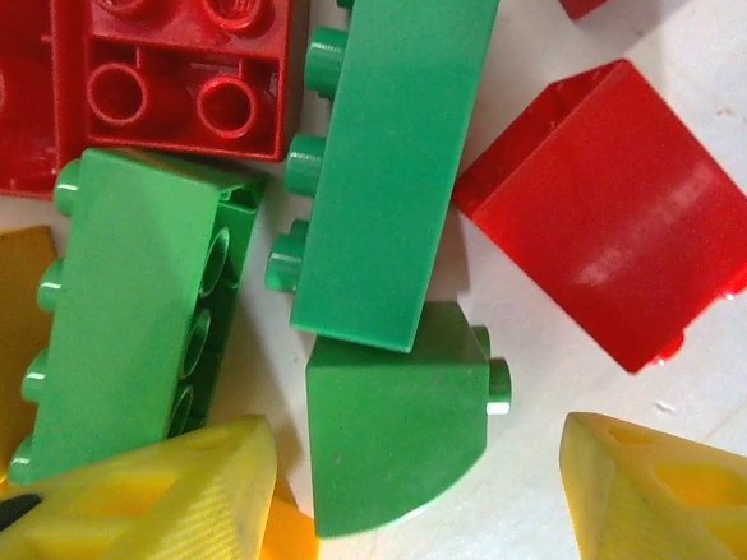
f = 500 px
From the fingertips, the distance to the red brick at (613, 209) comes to 2.1 inches.
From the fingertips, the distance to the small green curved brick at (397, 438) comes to 0.6 inches.
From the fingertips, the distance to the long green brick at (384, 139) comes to 2.2 inches.
